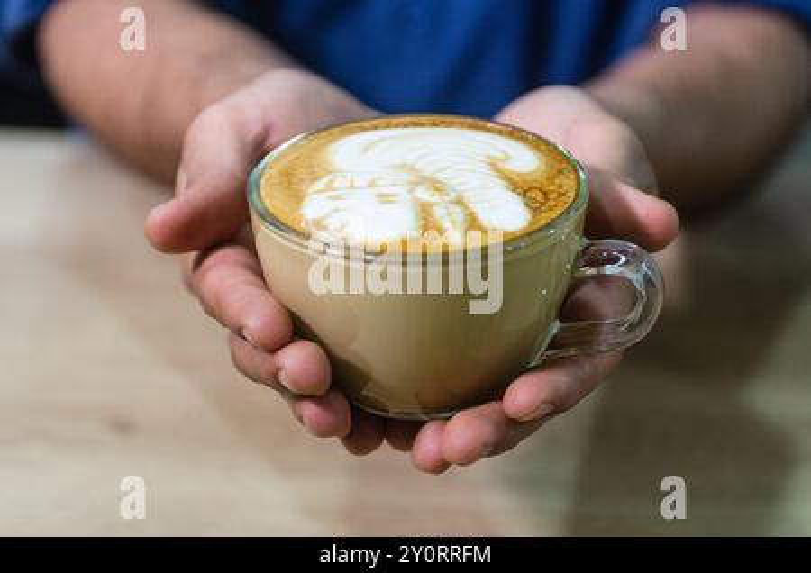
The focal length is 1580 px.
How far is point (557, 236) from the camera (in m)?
0.468
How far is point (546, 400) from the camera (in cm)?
48.7
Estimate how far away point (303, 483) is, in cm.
56.6
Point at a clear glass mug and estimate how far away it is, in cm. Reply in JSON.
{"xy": [442, 325], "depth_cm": 46.7}
